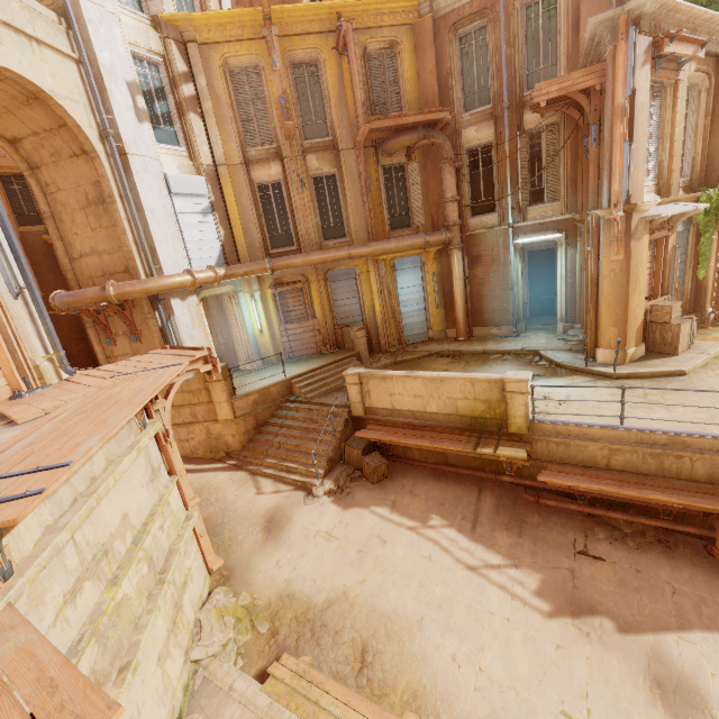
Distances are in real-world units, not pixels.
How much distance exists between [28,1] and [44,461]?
40.7ft

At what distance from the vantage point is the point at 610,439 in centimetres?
816

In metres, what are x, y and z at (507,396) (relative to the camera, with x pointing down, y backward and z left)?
(0.91, -8.92, -3.67)

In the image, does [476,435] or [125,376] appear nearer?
[125,376]

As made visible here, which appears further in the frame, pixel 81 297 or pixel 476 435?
pixel 81 297

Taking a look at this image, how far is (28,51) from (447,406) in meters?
13.8

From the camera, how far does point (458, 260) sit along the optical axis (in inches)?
590

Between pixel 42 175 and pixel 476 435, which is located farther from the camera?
pixel 42 175

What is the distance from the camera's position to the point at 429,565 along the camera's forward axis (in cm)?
813

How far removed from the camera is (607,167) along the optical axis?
32.8 feet

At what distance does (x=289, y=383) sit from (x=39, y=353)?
732 cm

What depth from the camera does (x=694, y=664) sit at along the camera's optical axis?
20.4 ft

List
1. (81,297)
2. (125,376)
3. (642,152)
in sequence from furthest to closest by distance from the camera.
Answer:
(81,297) > (642,152) > (125,376)

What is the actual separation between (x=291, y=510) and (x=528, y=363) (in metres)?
9.20

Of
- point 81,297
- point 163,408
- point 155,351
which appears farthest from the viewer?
point 81,297

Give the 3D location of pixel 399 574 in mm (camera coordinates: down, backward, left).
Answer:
(4787, -8000, -887)

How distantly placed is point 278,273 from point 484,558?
1230 centimetres

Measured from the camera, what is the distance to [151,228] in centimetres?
1146

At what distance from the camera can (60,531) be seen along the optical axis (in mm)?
4137

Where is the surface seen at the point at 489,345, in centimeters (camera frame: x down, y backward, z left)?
(-58, -1476, -533)

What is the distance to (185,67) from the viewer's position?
1253 centimetres

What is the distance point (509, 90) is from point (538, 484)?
1343 centimetres

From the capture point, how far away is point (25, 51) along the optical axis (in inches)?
343
